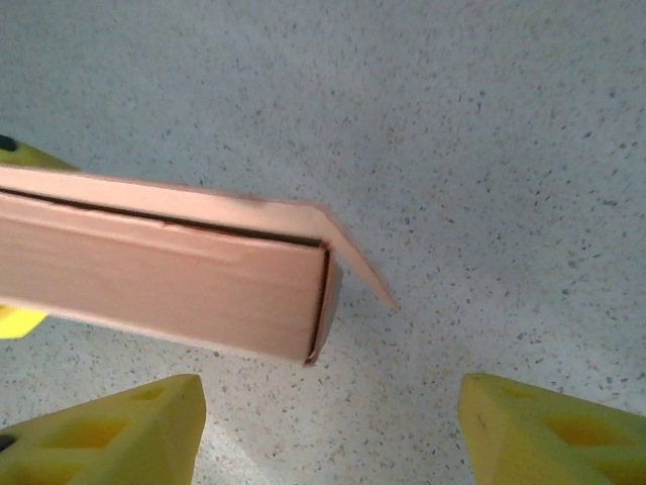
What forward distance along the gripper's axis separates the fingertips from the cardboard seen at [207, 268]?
about 0.046 m
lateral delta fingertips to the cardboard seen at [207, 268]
left: 0.041 m
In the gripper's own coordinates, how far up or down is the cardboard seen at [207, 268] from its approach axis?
up: 0.008 m
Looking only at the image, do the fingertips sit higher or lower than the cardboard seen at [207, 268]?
lower
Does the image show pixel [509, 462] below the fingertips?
yes
